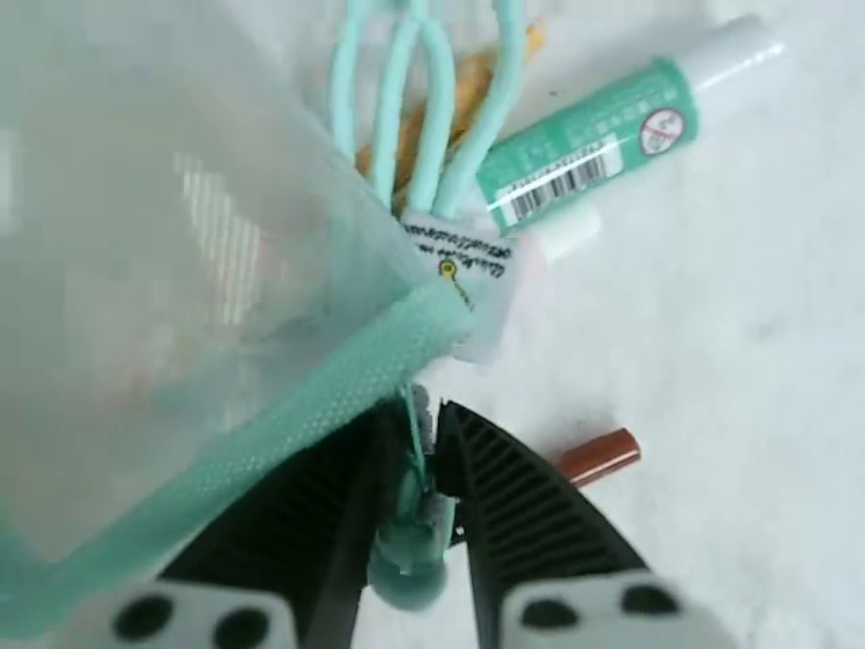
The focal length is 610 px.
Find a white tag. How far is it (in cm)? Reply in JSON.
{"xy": [468, 265], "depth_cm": 15.2}
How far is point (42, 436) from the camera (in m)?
0.165
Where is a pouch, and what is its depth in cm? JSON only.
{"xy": [177, 244], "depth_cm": 15.4}
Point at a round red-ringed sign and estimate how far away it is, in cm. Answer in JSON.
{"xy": [662, 127], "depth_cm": 15.2}
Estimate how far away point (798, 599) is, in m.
0.177
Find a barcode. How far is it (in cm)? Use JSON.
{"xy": [556, 183], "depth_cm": 15.3}
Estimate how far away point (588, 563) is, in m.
0.088
